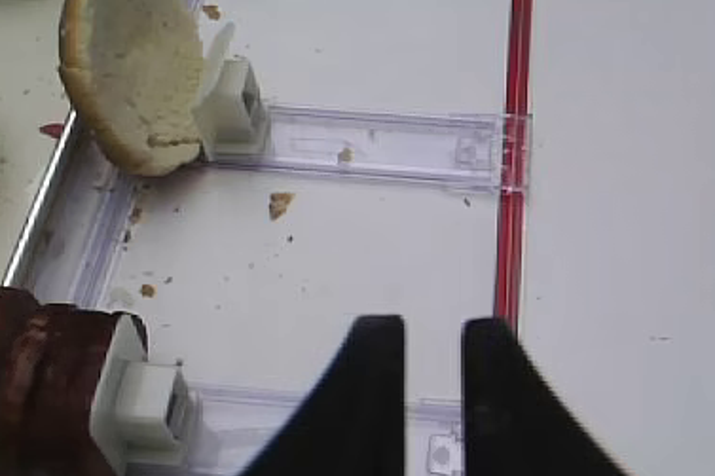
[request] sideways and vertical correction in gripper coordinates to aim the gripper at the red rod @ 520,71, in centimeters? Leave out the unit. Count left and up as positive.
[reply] -4.2, -5.8
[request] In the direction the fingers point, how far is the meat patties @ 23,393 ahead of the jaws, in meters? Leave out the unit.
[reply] 0.136
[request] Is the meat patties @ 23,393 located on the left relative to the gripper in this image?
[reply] Yes
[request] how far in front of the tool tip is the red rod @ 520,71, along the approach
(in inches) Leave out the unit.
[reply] 12.4
